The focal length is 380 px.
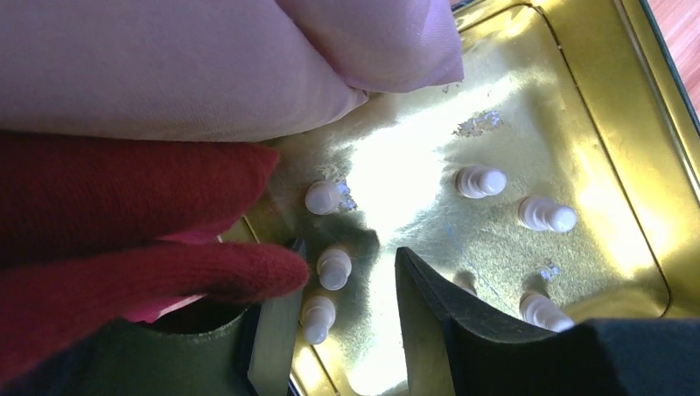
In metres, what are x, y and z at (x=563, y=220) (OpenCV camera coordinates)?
(0.097, 0.010, 0.170)

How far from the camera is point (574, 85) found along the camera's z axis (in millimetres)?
179

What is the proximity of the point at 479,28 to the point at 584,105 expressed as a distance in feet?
0.204

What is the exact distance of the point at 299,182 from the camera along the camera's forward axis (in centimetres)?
17.8

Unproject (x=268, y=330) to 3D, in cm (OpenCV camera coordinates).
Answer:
(-1.9, 3.0, 8.6)

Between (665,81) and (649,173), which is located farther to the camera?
(649,173)

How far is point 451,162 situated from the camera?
0.591 ft

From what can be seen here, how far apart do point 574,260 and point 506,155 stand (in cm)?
6.3

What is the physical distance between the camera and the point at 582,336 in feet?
0.111

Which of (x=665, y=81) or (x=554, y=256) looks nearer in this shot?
(x=665, y=81)

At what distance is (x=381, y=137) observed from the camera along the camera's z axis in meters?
0.177

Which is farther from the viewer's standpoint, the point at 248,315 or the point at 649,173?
the point at 649,173

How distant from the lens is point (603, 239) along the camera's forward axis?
0.606 ft

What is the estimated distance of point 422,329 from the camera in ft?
0.287

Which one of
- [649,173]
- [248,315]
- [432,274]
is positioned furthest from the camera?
[649,173]

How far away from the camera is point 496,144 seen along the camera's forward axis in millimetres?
180

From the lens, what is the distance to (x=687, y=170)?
0.528 feet

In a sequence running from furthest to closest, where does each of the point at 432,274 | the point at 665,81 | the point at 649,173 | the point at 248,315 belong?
the point at 649,173 → the point at 665,81 → the point at 432,274 → the point at 248,315

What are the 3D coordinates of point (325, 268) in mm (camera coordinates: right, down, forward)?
(-11, 32, 171)

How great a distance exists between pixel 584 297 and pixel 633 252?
33 mm

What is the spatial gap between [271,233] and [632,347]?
0.155 m

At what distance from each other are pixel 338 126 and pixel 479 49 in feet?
0.247

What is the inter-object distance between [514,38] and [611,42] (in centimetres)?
3.9
